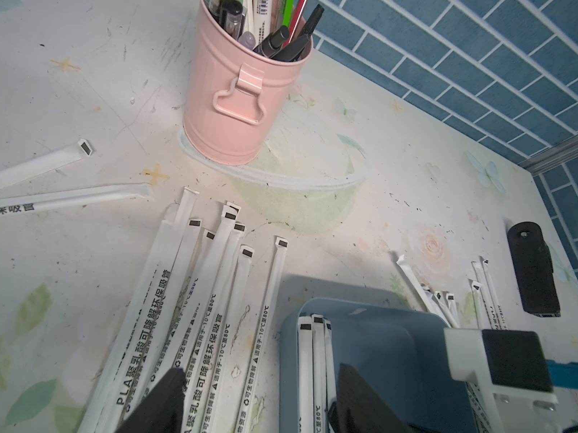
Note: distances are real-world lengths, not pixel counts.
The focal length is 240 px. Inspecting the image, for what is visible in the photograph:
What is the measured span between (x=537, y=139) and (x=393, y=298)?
65.0cm

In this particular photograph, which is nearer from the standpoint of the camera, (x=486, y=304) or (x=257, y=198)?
(x=257, y=198)

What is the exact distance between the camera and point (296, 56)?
0.667 ft

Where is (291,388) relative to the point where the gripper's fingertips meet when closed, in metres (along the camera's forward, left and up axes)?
(0.097, -0.013, -0.073)

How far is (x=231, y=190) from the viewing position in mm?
254

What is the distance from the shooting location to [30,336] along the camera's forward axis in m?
0.136

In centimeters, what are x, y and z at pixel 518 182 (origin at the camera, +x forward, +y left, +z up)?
(66.4, -54.6, 7.4)

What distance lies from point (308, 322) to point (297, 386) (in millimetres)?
54

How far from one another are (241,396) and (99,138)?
246 millimetres

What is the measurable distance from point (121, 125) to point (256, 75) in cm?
14.6

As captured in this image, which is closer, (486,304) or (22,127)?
(22,127)

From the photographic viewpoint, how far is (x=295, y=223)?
0.917 ft

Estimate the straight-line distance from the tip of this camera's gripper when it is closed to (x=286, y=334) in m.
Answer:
0.128

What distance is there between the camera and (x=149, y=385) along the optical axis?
155 millimetres

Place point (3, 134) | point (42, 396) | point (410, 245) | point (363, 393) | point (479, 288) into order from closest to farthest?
point (363, 393) → point (42, 396) → point (3, 134) → point (410, 245) → point (479, 288)

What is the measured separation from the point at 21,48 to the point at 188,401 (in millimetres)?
331

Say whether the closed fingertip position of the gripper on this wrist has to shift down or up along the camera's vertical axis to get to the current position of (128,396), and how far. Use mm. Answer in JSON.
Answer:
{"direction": "down", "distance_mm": 60}

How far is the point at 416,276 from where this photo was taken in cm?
34.2

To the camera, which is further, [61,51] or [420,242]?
[420,242]

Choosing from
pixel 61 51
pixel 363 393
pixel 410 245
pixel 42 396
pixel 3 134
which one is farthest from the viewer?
pixel 410 245

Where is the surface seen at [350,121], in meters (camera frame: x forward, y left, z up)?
(0.422, -0.098, 0.144)

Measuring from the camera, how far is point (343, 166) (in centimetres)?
36.2

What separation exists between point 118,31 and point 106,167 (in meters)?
0.174

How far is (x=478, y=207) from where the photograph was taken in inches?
20.08

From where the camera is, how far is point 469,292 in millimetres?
386

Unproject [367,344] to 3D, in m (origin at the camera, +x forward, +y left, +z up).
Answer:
(0.259, -0.081, -0.126)

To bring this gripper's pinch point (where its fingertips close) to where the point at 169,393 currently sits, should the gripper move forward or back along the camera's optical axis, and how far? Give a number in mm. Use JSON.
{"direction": "back", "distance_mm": 20}
